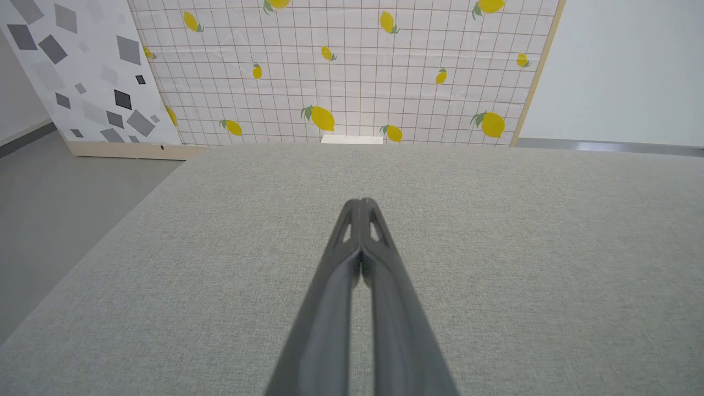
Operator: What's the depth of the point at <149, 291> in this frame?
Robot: 0.235 meters
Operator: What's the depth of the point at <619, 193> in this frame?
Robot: 0.326 meters
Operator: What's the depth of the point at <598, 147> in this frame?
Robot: 1.119 meters
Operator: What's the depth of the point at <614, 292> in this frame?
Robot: 0.216 meters
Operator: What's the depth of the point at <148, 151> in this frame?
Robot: 1.101 meters
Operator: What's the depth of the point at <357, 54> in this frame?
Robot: 0.815 meters
